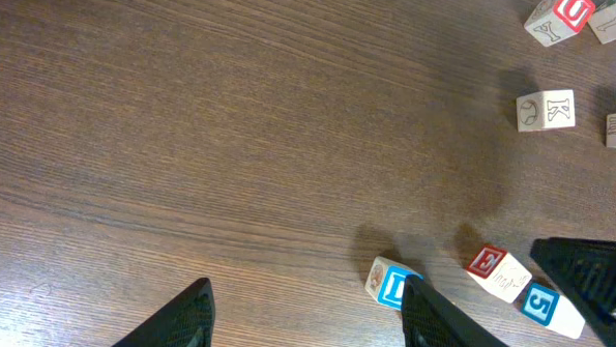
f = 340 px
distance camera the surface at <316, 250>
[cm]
27.6 cm
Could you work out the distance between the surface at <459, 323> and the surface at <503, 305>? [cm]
29.0 cm
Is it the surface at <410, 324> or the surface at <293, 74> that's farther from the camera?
the surface at <293, 74>
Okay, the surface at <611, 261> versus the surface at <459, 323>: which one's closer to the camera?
the surface at <459, 323>
